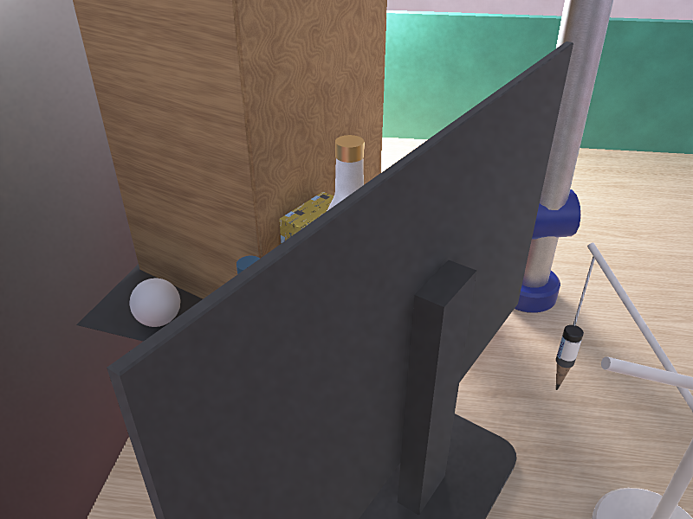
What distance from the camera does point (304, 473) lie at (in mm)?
404

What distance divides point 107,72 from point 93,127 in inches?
19.67

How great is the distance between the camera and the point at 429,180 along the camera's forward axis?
40.9cm

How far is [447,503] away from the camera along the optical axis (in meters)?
0.611

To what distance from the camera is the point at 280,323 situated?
0.314m

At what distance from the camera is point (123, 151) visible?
2.676 feet

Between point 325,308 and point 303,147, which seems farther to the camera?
point 303,147

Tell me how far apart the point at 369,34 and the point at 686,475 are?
62.8 cm

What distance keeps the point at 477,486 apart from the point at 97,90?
0.660 m

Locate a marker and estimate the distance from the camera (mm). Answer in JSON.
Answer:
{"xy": [567, 351], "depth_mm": 612}

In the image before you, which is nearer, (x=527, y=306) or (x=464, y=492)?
(x=464, y=492)

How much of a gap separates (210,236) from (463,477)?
16.98 inches

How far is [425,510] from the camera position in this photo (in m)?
0.605

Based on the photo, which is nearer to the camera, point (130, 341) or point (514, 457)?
point (514, 457)

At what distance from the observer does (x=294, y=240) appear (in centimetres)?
30.5

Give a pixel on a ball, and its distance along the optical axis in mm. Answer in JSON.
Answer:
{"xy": [154, 302], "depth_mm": 801}

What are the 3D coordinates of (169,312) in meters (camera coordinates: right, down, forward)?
(-0.238, 0.072, 0.814)

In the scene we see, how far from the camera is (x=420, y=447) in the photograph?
0.545 metres

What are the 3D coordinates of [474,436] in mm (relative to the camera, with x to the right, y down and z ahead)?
(143, 198, 679)
